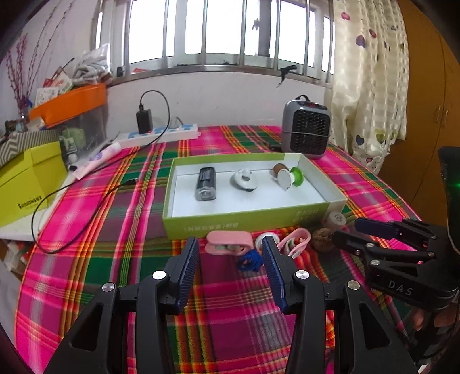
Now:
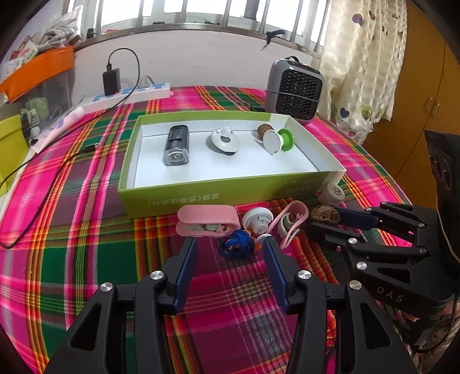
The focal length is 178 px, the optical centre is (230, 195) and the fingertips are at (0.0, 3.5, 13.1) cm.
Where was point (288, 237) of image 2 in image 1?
[291, 254]
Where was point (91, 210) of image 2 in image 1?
[135, 232]
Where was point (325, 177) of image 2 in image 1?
[327, 207]
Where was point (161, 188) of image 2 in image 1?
[195, 218]
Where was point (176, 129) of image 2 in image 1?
[205, 170]
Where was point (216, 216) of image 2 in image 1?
[236, 239]
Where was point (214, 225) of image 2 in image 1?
[233, 245]
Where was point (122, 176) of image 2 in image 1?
[164, 208]
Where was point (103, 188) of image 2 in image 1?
[145, 215]
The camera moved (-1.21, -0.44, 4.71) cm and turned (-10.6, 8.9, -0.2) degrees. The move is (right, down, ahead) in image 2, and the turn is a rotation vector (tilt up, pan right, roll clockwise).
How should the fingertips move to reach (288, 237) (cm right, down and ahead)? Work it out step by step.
Same point in image 1: (291, 254)
Lens distortion: too large to triangulate
Depth ≈ 13.5 cm
Right of the camera ≈ 4.7 cm
Down from the camera ≈ 3.3 cm
From the fingertips = (right, down, depth) - fingertips = (4.7, 3.3, 13.5) - (0.0, 3.5, 13.1) = (4.7, -0.2, 0.4) cm
Is that point where the fingertips would close? maybe
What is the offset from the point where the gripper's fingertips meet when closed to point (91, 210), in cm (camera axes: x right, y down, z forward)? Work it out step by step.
Same point in image 1: (135, 232)
Lens distortion: too large to triangulate
Depth ≈ 13.6 cm
Right of the camera ≈ -13.7 cm
Down from the camera ≈ 1.4 cm
From the fingertips = (right, down, depth) - fingertips = (-13.7, 1.4, 13.6) - (0.0, 3.5, 13.1) = (-13.7, -2.1, 0.5) cm
Is that point where the fingertips would close? no
